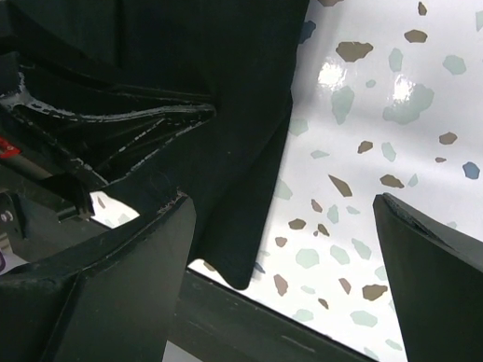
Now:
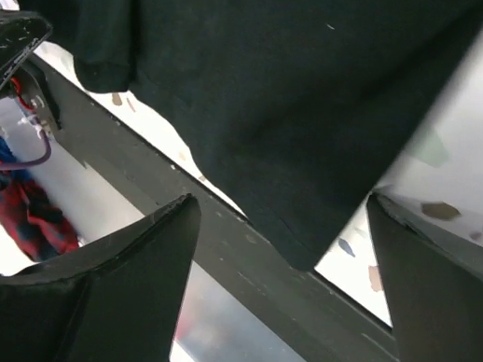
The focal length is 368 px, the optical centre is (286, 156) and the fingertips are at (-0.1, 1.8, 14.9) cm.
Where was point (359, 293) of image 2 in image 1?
[273, 301]
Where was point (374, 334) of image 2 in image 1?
[290, 333]
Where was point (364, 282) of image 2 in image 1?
[274, 290]
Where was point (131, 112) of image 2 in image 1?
[101, 208]
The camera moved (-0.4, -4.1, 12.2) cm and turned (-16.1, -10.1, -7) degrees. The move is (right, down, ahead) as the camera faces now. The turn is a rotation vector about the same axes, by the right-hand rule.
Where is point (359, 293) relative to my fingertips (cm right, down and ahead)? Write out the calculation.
In image 1: (273, 301)
Lens distortion: small
Corrected for the turn = (273, 301) rotated by (16.1, 10.1, 7) degrees = (327, 193)
Shift in y = 193 − 293 = -100 px
Pixels from centre = 193 − 156 = 37 px
Depth = (focal length × move down − pixels from centre × move ahead) / shift = (368 × (-4.1) − 37 × 12.2) / (-100) = (-1508.8 − 451.4) / (-100) = -1960.2 / (-100) = 19.6 cm
Right of the camera = (x − centre x) × depth / focal length = (359 − 286) × 19.6 / 368 = 3.9 cm
Down from the camera = (y − centre y) × depth / focal length = (293 − 156) × 19.6 / 368 = 7.3 cm
Offset = (right, down, depth) − fingertips = (3.9, 7.3, 19.6) − (-0.1, 1.8, 14.9) = (4.0, 5.5, 4.7) cm
Is that point where the fingertips would close? no
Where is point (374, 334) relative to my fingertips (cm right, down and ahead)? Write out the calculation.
In image 1: (290, 333)
Lens distortion: small
Corrected for the turn = (290, 333) rotated by (16.1, 10.1, 7) degrees = (339, 223)
Shift in y = 223 − 334 = -111 px
Pixels from centre = 223 − 156 = 67 px
Depth = (focal length × move down − pixels from centre × move ahead) / shift = (368 × (-4.1) − 67 × 12.2) / (-111) = (-1508.8 − 817.4) / (-111) = -2326.2 / (-111) = 21.0 cm
Right of the camera ≈ 5.1 cm
Down from the camera ≈ 10.3 cm
Offset = (right, down, depth) − fingertips = (5.1, 10.3, 21.0) − (-0.1, 1.8, 14.9) = (5.2, 8.5, 6.1) cm
Is that point where the fingertips would close? no
